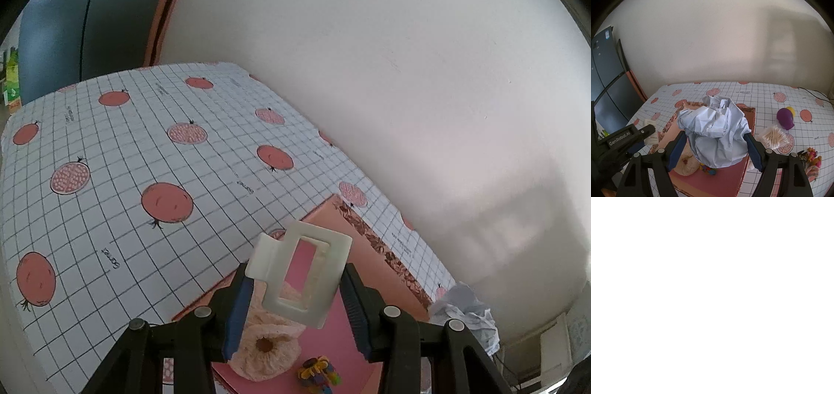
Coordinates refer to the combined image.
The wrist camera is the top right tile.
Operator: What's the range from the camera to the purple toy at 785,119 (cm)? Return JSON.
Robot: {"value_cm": 22.1}
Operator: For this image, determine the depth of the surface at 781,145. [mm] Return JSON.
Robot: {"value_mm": 192}
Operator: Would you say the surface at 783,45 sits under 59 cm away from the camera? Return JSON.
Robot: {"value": true}
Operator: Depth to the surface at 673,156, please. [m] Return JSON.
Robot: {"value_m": 0.069}
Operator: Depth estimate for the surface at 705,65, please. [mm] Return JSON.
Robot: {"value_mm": 539}
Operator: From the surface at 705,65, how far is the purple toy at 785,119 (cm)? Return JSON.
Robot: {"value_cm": 51.1}
